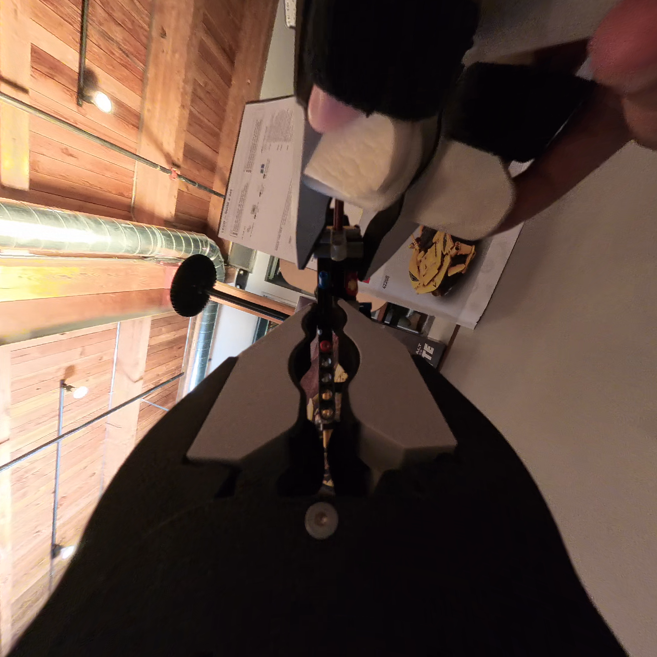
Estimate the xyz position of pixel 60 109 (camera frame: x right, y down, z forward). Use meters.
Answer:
(-1.982, -1.622, 2.040)

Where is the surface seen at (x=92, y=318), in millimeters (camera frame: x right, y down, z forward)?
(-1797, -79, 2100)

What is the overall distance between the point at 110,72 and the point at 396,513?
3574 mm

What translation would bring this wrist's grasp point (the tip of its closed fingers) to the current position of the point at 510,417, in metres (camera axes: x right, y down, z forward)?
(0.150, 0.088, 0.075)

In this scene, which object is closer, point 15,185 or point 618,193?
point 618,193

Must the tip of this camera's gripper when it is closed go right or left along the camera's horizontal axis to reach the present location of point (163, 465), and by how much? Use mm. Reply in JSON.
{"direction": "left", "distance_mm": 37}

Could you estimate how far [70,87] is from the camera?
2.056m

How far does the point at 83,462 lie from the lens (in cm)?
336.3

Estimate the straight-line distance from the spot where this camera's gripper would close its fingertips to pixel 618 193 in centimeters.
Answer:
22.5

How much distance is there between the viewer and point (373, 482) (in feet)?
0.300

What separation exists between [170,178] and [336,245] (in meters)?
3.068

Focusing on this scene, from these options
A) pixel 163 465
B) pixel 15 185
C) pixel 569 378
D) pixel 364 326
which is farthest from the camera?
pixel 15 185

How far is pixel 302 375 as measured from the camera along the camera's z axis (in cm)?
10.6

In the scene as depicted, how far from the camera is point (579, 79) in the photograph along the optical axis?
0.266ft

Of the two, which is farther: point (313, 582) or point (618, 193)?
point (618, 193)

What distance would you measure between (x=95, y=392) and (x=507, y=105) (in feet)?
13.789

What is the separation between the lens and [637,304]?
0.153m

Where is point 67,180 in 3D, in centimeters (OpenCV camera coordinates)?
(-210.0, -119.1, 221.9)

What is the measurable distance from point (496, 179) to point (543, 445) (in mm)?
179

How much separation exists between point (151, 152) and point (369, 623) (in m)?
3.596

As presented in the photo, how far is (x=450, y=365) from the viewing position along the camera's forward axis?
1.341 ft

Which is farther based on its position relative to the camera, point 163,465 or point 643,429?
point 643,429

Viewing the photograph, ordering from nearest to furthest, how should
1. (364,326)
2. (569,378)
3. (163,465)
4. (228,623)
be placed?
(228,623)
(163,465)
(364,326)
(569,378)

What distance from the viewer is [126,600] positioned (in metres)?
0.041

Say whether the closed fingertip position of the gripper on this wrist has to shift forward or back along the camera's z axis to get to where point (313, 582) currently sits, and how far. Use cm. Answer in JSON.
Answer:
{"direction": "back", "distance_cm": 11.0}

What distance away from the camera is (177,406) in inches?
2.98
